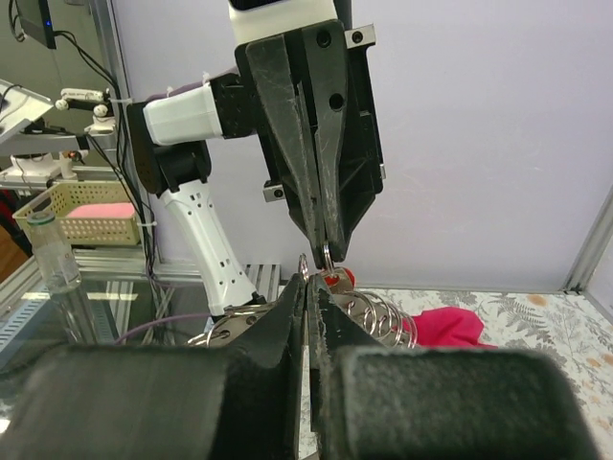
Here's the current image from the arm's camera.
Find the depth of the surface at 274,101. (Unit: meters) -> Approximately 0.194 meters.
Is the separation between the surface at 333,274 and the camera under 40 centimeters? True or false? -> True.
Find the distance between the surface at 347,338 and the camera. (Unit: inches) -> Approximately 3.3 inches.
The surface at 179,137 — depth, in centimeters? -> Approximately 43.7 centimeters.
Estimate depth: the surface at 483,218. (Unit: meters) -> Approximately 0.834 meters.
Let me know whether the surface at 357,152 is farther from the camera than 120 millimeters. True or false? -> True.
